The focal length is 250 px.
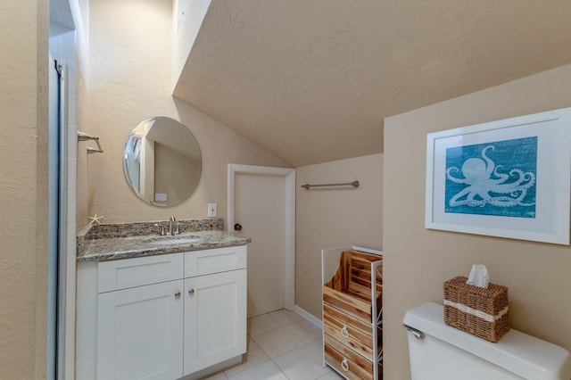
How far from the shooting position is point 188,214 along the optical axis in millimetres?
2170

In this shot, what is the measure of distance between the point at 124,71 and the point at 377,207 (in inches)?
88.6

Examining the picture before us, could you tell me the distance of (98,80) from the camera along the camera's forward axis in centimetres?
185

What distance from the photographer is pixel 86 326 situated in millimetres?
1353

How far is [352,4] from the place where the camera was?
3.08ft

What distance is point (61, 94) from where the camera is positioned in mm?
1146

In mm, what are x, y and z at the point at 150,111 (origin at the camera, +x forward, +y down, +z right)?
(2041, -656, -1123)

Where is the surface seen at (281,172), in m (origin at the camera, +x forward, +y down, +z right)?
(2.68, -0.19, -0.04)

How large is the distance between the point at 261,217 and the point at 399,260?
1.56 metres

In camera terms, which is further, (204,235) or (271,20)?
(204,235)

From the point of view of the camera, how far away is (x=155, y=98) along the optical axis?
206cm

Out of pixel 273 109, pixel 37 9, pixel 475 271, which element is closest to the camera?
pixel 37 9

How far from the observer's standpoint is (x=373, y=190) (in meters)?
1.92

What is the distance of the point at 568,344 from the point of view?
33.6 inches

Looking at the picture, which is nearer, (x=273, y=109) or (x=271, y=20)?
(x=271, y=20)

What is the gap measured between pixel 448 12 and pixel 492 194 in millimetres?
717

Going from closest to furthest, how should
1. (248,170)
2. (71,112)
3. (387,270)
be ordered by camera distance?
(71,112) < (387,270) < (248,170)

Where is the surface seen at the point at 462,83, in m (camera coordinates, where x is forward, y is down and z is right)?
(1.07, -0.46, 0.77)

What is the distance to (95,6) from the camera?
184 cm

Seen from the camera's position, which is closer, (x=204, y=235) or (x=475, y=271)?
(x=475, y=271)

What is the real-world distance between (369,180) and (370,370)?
126 centimetres

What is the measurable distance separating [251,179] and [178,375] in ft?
5.50

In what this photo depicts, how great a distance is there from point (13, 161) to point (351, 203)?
1.96m
